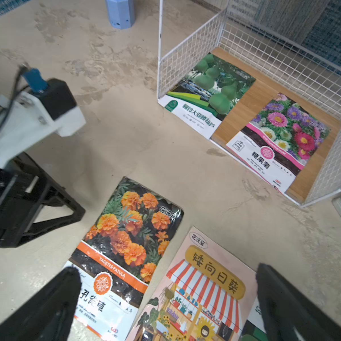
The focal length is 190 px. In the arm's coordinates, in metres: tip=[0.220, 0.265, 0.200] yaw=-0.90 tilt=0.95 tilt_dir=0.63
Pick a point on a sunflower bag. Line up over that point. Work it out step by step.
Sunflower bag: at (204, 283)
Going straight down, the gripper lands at: (159, 277)
Error right in the image: about 0.063 m
Error up in the image: about -0.006 m
Image right, in the arm's axes = (cos(yaw), sin(yaw)) = (cos(-0.90), sin(-0.90)) = (0.622, -0.783)
Image up, in the arm's axes = (-sin(yaw), cos(yaw)) = (0.783, 0.622)
Move = error right * image right + error up * image up = 0.063 * (0.622, -0.783) + (-0.006) * (0.783, 0.622) = (0.034, -0.053) m
Goal = tip + move = (0.220, 0.265) + (0.034, -0.053) = (0.254, 0.212) m
Distance to move = sqrt(0.034^2 + (-0.053)^2) = 0.063 m
Lined up already (within 0.02 m)? 0.063 >= 0.02, so no
